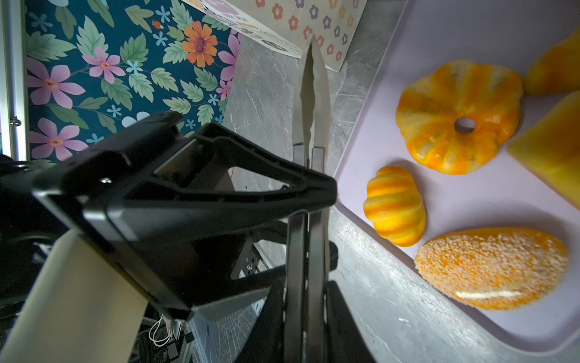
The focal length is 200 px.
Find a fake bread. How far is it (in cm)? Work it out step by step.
Pixel: (458, 116)
Edges: (438, 69), (491, 159)
Size in pixels = √((491 - 438)² + (159 - 69)²) = 104 px
Actual size ≈ 10.0 cm
Distance from the camera = focal length × actual size / size in pixels = 200 × 10.0 / 104 = 19.2 cm
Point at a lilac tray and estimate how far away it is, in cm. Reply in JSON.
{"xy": [471, 201], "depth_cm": 22.0}
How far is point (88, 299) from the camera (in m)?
0.078
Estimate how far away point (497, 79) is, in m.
0.186
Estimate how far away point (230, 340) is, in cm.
55.6
